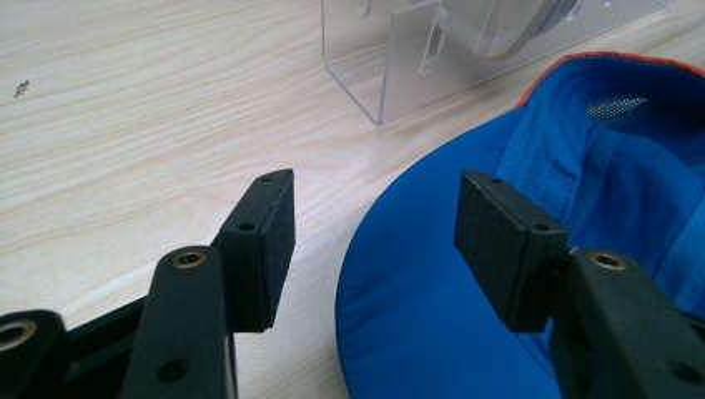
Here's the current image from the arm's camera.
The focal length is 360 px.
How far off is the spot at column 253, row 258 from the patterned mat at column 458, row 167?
Patterned mat not found.
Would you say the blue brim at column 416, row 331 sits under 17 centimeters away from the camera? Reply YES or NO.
YES.
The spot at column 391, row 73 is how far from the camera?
About 17.8 centimeters.
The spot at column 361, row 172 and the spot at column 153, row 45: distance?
About 17.5 centimeters.
